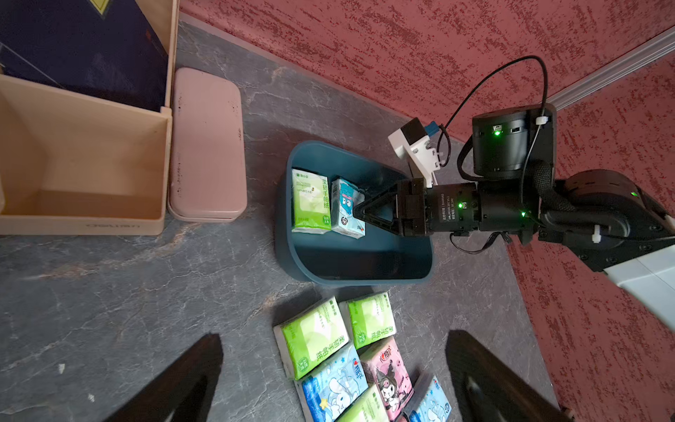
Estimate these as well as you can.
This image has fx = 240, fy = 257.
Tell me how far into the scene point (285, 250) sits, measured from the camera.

Around 24.2 cm.

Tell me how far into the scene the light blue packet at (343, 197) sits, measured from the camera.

Around 33.5 cm.

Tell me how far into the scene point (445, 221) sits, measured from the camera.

Around 28.1 cm.

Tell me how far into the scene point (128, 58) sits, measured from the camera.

Around 21.3 cm.

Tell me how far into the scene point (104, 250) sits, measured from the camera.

Around 20.2 cm.

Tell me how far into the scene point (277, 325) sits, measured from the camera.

Around 25.5 cm.

